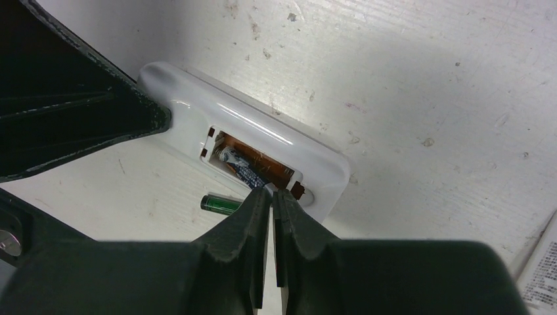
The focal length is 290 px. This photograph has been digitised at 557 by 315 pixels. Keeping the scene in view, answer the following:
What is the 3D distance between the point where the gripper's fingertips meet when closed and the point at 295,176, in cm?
1.5

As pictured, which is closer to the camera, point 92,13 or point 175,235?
point 92,13

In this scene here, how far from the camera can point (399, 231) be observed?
168 mm

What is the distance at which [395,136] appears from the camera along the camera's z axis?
0.491 feet

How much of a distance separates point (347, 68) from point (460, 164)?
3.01 inches

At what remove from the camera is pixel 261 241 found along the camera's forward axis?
106mm

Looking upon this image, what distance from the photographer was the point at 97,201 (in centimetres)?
22.9

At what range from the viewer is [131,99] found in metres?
0.135

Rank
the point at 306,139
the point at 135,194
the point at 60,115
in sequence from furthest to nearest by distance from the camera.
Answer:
1. the point at 135,194
2. the point at 306,139
3. the point at 60,115

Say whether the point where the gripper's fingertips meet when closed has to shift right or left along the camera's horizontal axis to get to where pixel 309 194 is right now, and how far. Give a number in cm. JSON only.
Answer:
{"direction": "right", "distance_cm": 2.0}

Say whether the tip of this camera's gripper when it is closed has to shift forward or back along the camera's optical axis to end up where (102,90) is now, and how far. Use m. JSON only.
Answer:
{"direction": "back", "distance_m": 0.025}

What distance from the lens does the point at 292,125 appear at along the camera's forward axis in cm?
16.3

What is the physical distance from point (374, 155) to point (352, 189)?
0.081 ft

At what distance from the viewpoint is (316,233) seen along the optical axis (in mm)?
85

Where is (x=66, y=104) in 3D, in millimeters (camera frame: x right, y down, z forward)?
(-85, -21, 114)

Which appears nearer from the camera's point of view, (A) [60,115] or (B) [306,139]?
(A) [60,115]

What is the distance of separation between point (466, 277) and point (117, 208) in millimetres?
246

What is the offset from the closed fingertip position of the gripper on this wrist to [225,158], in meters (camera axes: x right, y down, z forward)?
(-0.025, -0.017, 0.010)

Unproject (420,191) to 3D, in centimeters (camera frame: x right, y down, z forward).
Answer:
(7.9, 1.9, 15.6)

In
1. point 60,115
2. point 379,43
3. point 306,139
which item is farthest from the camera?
point 306,139

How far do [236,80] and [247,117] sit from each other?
2.5 cm

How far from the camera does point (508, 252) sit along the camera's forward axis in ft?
0.507

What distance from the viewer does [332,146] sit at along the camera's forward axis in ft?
0.527

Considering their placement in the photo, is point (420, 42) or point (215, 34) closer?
point (420, 42)

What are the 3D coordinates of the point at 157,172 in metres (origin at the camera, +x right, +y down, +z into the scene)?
(-0.084, 0.011, 0.201)

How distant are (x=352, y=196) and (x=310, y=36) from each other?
92 mm

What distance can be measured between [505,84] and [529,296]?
0.381 ft
